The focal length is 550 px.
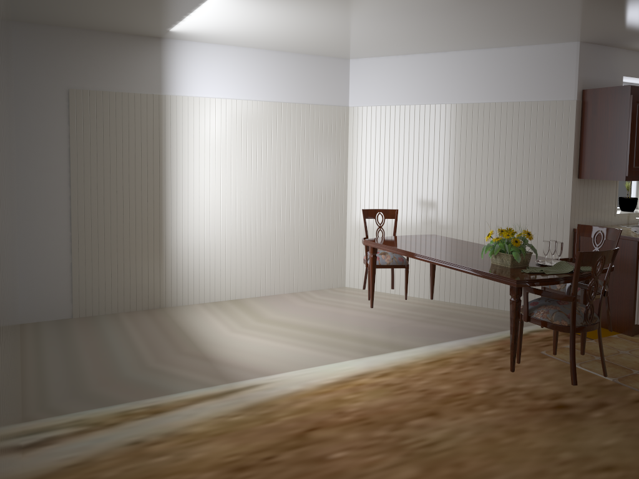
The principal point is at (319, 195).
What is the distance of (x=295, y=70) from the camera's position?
556cm

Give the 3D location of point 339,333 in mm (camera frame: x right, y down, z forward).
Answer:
(159, 1116, 4458)

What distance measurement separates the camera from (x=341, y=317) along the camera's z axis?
490 cm

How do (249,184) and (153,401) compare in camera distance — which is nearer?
(153,401)

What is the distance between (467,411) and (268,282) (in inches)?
111

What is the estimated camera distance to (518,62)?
5.03 meters

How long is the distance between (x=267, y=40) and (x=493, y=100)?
7.11ft

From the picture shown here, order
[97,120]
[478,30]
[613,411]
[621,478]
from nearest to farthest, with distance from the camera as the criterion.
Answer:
[621,478] → [613,411] → [478,30] → [97,120]

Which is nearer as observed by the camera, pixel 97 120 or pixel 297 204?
pixel 97 120

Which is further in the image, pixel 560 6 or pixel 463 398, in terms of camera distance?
pixel 560 6

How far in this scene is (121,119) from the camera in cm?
480

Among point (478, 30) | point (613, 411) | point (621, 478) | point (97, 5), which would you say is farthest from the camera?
point (478, 30)

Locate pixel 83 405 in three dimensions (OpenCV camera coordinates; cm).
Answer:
(-134, 119, 313)

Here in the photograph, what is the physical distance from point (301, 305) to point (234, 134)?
1755 millimetres

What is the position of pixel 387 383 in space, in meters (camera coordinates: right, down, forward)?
(0.43, 1.19, 3.50)

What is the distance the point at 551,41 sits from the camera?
189 inches

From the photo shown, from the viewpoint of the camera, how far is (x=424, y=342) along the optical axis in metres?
4.27

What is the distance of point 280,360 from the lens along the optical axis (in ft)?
12.7

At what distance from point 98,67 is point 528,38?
12.0 feet

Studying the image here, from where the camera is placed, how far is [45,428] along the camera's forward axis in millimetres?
2855

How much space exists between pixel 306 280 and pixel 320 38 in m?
2.46

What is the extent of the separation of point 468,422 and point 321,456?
0.88 metres

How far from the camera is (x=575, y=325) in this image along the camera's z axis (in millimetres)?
3042
